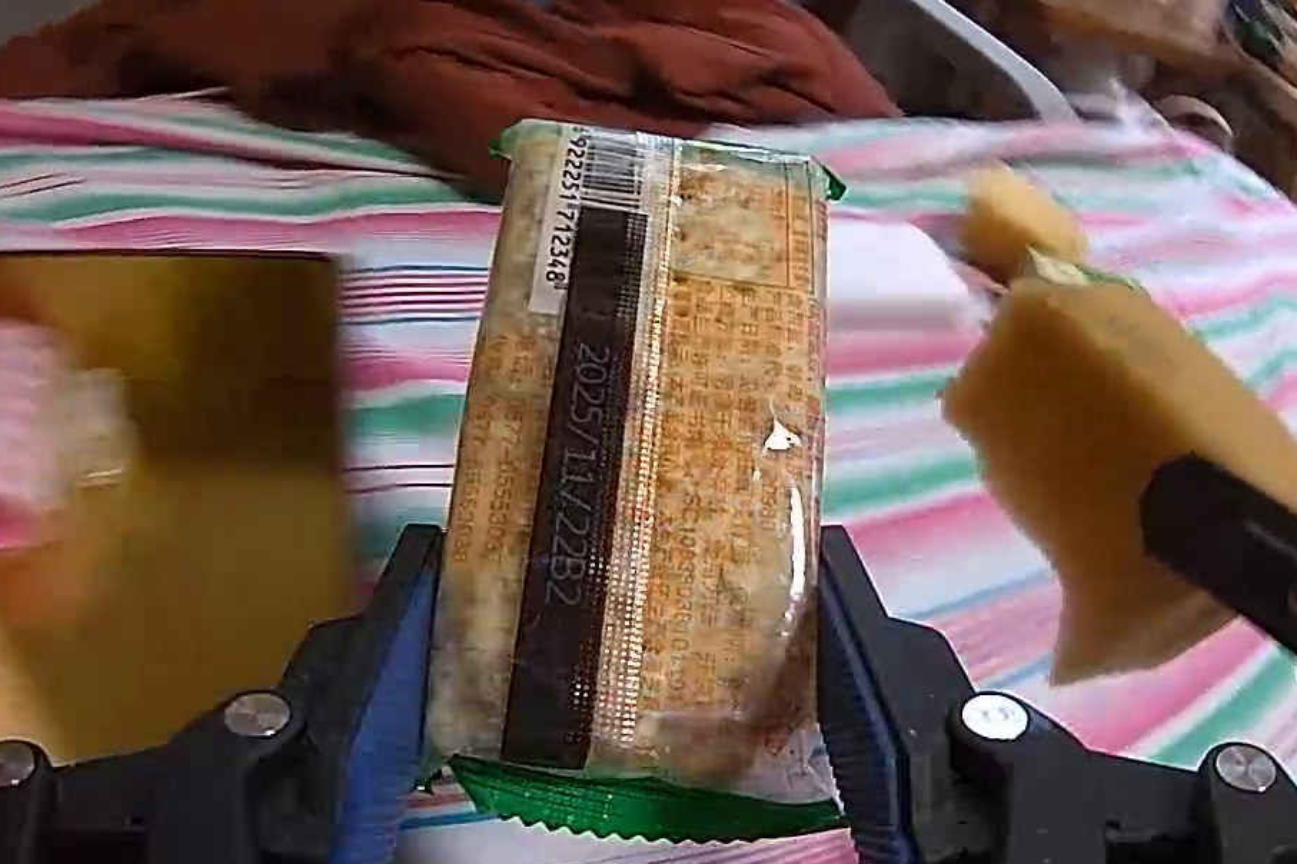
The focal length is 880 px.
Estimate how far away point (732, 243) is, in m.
0.13
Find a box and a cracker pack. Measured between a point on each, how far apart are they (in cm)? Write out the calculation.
Box: at (226, 342), depth: about 24.8 cm
Cracker pack: at (639, 447), depth: about 11.1 cm
Offset across the image: about 12.2 cm
Depth offset = 24.8 - 11.1 = 13.7 cm
Distance = sqrt(offset across the image^2 + depth offset^2) = sqrt(12.2^2 + 13.7^2) = 18.3 cm
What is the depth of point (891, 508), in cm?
28.0
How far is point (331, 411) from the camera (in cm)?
26.1
